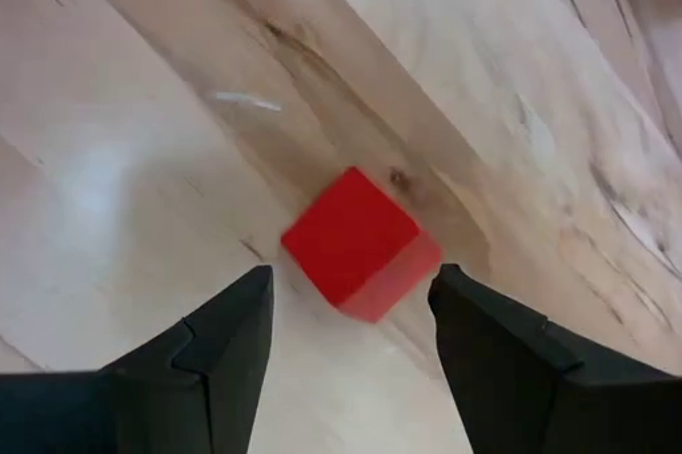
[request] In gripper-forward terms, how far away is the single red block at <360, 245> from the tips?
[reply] It's 1.5 cm.
